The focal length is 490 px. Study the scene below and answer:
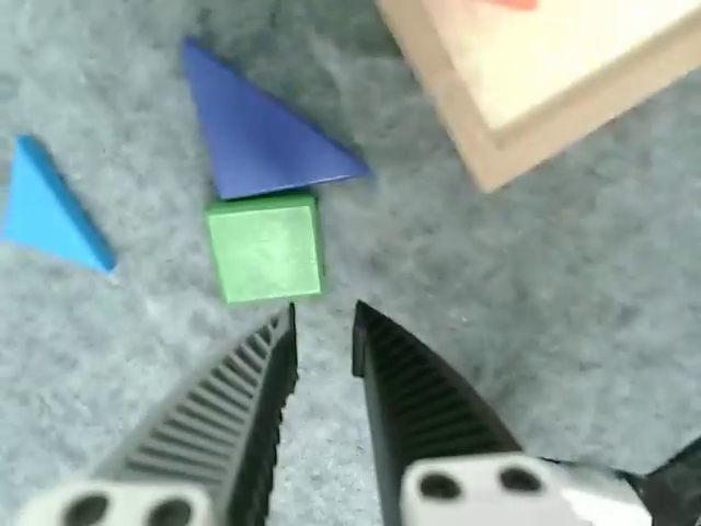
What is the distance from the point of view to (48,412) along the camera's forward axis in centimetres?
19.8

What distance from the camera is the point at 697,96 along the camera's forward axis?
0.488ft

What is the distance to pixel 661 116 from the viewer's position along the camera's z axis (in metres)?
0.15

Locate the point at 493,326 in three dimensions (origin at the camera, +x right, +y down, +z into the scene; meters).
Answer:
(0.053, 0.022, 0.182)

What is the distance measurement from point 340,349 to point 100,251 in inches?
3.53

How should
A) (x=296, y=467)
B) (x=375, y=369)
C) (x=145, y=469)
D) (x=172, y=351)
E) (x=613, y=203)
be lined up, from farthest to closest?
(x=296, y=467) → (x=172, y=351) → (x=613, y=203) → (x=375, y=369) → (x=145, y=469)

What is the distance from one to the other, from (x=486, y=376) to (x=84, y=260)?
14.9 cm

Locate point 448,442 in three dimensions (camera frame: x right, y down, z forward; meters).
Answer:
(0.017, 0.030, 0.084)

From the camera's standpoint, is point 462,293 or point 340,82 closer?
point 340,82

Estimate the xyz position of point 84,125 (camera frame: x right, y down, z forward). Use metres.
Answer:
(-0.081, -0.043, 0.153)

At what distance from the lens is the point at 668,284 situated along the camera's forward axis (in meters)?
0.17

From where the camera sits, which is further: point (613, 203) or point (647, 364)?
point (647, 364)

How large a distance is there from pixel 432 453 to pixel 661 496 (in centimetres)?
18.9

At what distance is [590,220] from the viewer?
16.5cm

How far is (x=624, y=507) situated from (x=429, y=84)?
182 mm

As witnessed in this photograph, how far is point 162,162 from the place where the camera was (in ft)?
0.52

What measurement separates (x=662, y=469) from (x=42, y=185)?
257mm

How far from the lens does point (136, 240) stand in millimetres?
168

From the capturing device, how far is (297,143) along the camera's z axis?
5.77 inches

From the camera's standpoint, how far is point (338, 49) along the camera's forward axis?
0.14 metres

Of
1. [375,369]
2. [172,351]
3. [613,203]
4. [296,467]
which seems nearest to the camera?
[375,369]

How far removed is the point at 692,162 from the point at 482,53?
3.06 inches

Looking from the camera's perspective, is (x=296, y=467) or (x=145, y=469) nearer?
(x=145, y=469)
